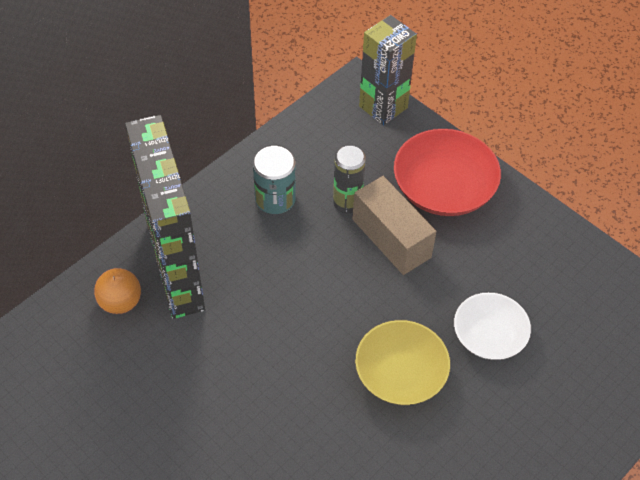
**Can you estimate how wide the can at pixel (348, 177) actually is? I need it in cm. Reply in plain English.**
The span of the can at pixel (348, 177) from edge to edge is 5 cm.

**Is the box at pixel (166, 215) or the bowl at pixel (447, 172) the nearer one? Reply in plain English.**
Weighing the box at pixel (166, 215) against the bowl at pixel (447, 172) for camera distance, the nearer is the box.

